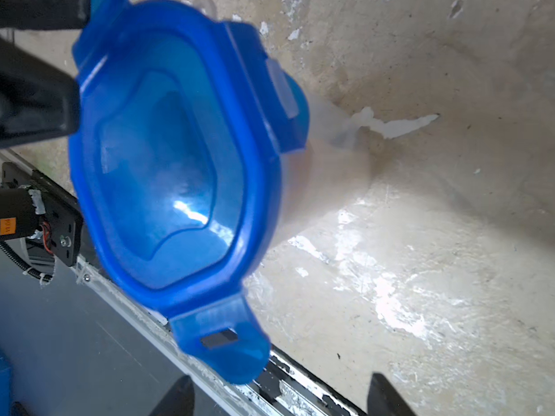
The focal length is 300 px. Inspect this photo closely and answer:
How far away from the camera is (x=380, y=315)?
0.689ft

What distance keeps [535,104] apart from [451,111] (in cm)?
3.8

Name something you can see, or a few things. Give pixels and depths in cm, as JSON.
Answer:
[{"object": "small orange sticker", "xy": [8, 226], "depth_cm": 38.1}]

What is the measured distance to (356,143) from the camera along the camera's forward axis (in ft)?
0.670

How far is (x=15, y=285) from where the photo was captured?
50.2 centimetres

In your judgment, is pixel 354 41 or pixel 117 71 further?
pixel 354 41

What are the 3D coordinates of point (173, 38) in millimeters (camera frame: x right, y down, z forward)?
(-27, -41, 81)

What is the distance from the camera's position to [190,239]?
0.085m

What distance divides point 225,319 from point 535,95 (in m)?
0.184

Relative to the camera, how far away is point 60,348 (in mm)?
450

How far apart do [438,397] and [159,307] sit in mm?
199

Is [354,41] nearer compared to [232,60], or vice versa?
[232,60]

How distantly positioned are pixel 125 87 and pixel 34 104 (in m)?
0.028

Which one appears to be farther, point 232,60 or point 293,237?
point 293,237

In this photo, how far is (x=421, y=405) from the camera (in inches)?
7.99

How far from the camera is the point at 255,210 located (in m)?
0.073

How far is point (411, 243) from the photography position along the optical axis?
19.5cm

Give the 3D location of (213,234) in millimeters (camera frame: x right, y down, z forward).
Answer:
(-17, 7, 81)
